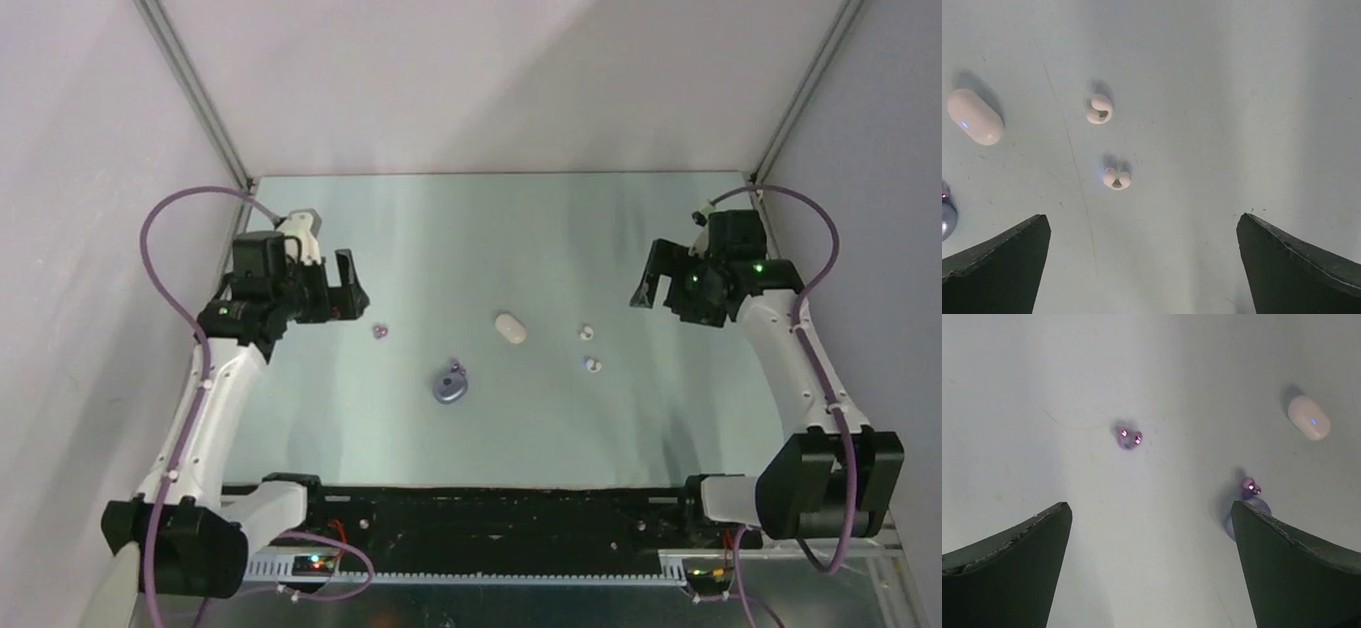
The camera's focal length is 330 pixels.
With 200 millimeters more along my pointing direction, would I still be short of the white earbuds located at x=1117, y=179? -> Nope
Tell me the sideways offset of the white earbuds located at x=1117, y=179 relative to the end effector. Give it in millimeters. Count right as positive. -> -27
Report fingertip-to-charging case located at x=974, y=115 range. Give it in millimeters. -> 262
